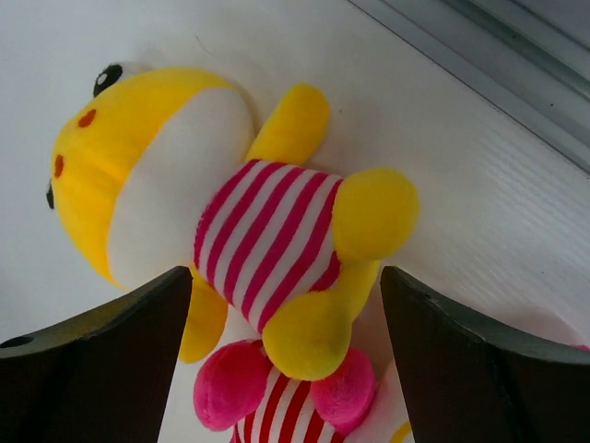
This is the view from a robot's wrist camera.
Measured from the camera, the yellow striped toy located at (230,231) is 15 cm away.
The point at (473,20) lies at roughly 16 cm from the camera.
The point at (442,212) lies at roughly 18 cm from the camera.
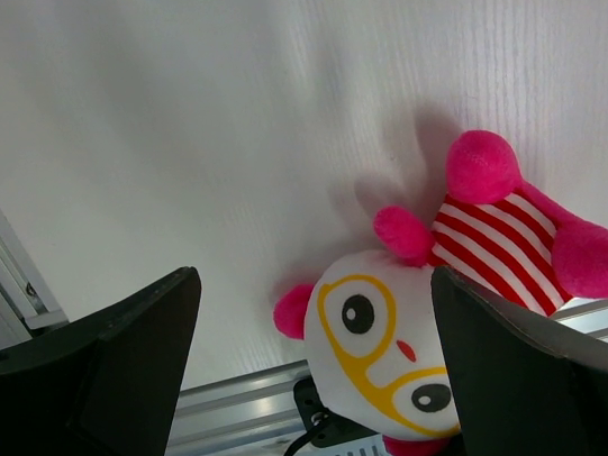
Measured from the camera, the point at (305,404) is 34 cm away.
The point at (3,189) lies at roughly 25 cm from the camera.
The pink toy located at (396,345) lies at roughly 22 cm from the camera.
